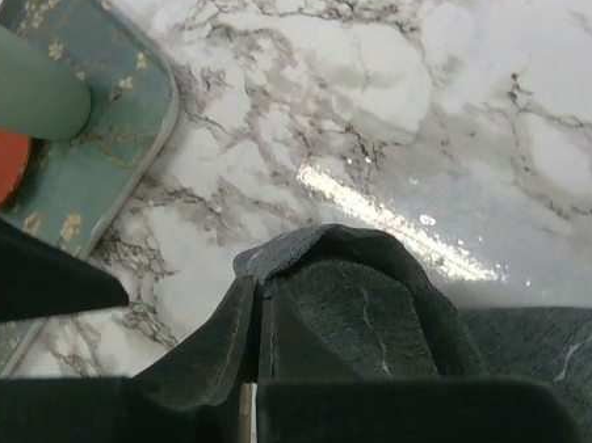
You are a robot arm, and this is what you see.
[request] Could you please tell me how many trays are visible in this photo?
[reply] There is one tray.
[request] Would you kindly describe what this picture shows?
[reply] A dark gripper is at a piece of dark grey fabric on a white marble-patterned surface, with part of a green floral tray holding a pale green cup and a reddish-orange item at the upper left.
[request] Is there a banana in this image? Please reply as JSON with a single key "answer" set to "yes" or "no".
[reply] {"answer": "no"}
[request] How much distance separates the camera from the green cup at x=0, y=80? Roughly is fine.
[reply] 0.35 metres
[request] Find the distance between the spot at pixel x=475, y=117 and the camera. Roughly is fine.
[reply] 0.27 metres
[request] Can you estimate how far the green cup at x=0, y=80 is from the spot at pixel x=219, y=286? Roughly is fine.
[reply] 0.21 metres
